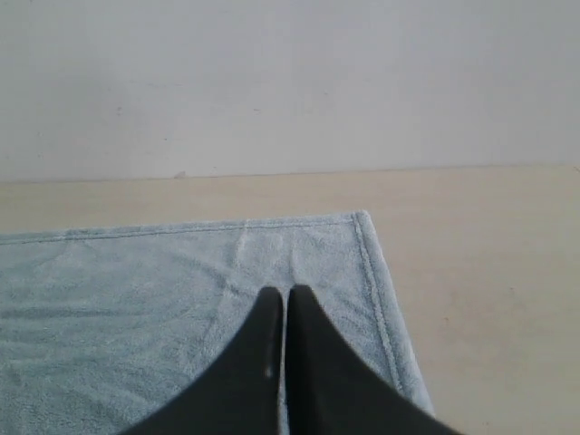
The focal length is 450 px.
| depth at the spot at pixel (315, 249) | 505 mm. |
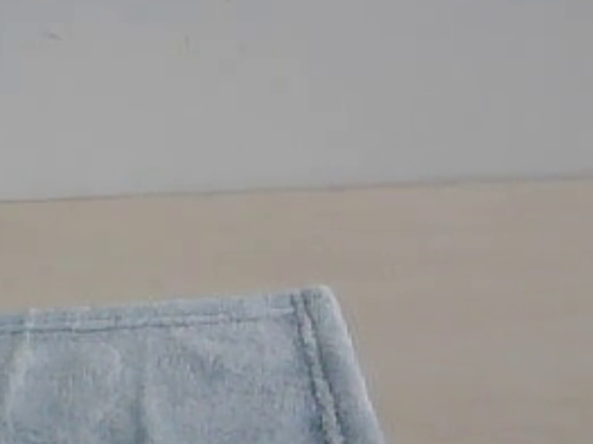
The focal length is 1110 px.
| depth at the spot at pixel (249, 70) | 662 mm. |
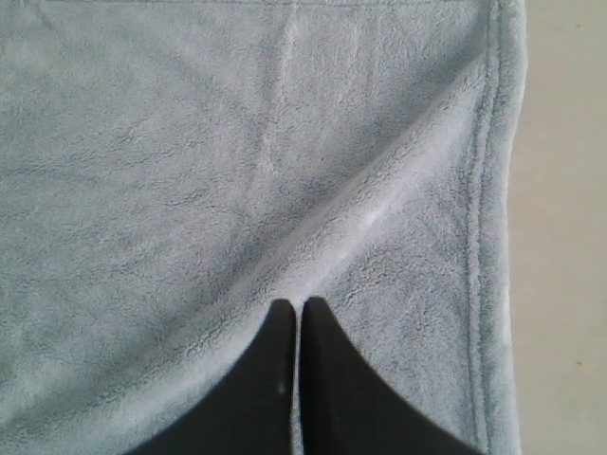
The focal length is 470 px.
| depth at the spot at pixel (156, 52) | 338 mm. |
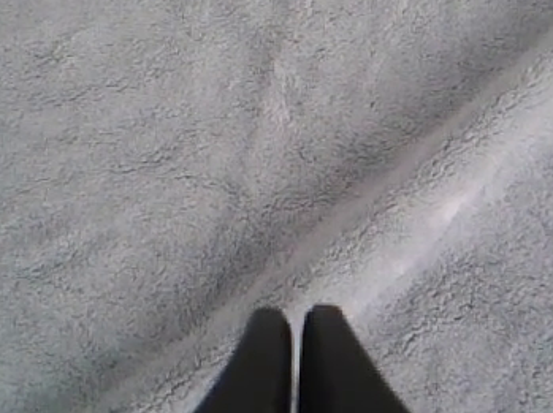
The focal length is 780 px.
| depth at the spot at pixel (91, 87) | 320 mm. |
